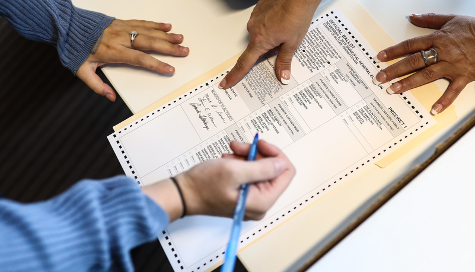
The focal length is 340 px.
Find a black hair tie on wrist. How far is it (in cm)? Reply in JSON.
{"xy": [180, 196], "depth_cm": 45.5}
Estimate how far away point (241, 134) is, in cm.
56.7
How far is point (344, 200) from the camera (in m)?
0.529
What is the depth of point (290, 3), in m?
0.578
